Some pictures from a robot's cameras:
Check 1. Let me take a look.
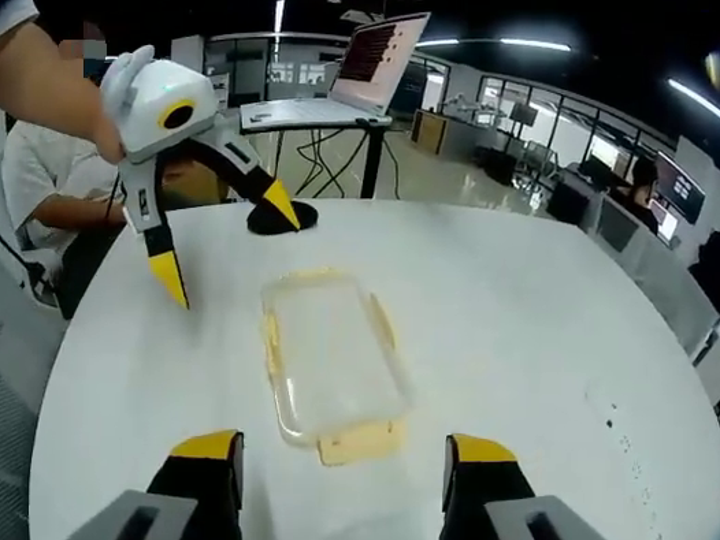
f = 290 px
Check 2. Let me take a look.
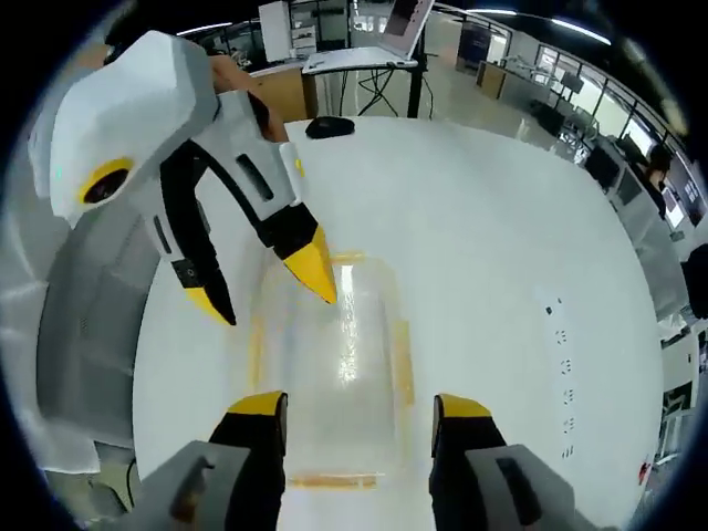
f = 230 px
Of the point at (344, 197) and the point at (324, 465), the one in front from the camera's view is the point at (324, 465).
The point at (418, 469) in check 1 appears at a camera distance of 0.170 m.
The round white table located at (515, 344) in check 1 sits 0.289 m from the camera.
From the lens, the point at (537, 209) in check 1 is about 3.464 m away.
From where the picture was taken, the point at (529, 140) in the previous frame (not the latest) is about 4.278 m away.
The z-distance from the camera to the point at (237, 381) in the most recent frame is 0.212 m.
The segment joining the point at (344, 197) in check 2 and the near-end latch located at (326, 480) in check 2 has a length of 0.354 m.
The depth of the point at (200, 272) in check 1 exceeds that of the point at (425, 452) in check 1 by 0.119 m.
